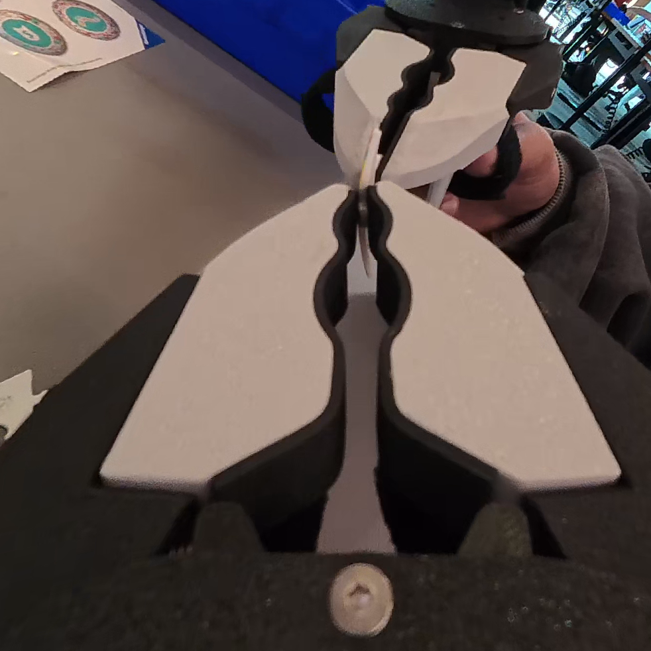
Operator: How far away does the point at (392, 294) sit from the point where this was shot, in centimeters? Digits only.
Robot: 9.8
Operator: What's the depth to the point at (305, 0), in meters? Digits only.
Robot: 0.399
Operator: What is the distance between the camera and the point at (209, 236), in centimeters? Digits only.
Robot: 32.6
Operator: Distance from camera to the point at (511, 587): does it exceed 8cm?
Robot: no
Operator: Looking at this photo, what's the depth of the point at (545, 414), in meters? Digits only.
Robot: 0.072
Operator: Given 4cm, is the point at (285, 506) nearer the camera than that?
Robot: no
